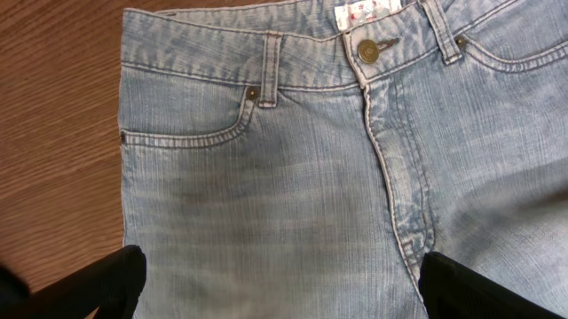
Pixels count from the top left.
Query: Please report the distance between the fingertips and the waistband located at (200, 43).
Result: About 19.3 cm
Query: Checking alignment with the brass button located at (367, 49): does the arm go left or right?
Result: Right
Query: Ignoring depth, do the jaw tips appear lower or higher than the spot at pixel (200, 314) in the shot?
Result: Higher
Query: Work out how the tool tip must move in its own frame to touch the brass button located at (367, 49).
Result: 6.3 cm right, 5.2 cm up and 16.4 cm forward
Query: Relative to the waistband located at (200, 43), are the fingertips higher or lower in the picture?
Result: Lower
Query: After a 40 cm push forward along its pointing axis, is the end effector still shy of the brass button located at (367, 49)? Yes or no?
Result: No
